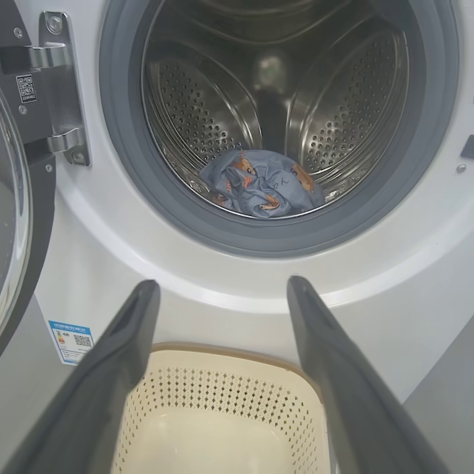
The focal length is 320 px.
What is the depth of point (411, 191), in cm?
32.9
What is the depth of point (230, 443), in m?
0.483
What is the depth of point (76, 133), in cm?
32.1
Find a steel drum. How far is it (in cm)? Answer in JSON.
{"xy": [272, 99], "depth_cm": 61.0}
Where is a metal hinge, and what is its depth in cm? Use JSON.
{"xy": [65, 85], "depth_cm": 29.0}
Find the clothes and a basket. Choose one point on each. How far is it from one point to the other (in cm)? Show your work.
Clothes: at (263, 185), depth ≈ 44.4 cm
Basket: at (218, 415), depth ≈ 50.5 cm
Gap in the image plane ≈ 35.8 cm
Depth gap = 50.5 - 44.4 = 6.1 cm
Distance = √(gap in the image plane² + depth gap²) = √(35.8² + 6.1²) = 36.3 cm
